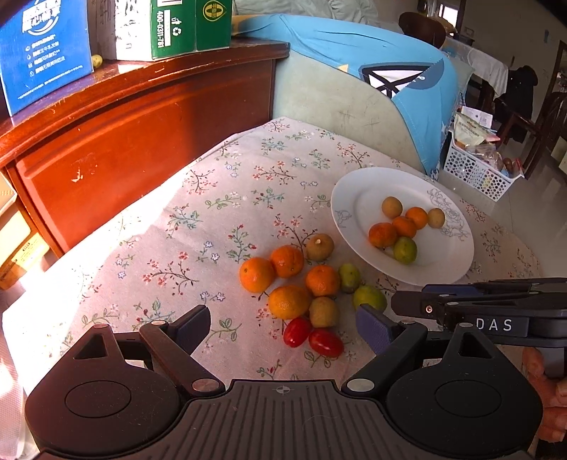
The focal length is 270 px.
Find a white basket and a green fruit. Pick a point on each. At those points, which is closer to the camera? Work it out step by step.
White basket: pixel (471, 170), depth ≈ 100.2 cm
Green fruit: pixel (349, 274), depth ≈ 24.2 cm
Comparison: 24.2 < 100.2
Answer: green fruit
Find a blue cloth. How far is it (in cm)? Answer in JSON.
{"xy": [426, 103], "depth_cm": 32.1}
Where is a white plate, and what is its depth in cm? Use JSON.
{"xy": [445, 251], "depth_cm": 28.9}
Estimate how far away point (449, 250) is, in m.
0.289
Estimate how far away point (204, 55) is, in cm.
26.4
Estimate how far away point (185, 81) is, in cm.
28.4
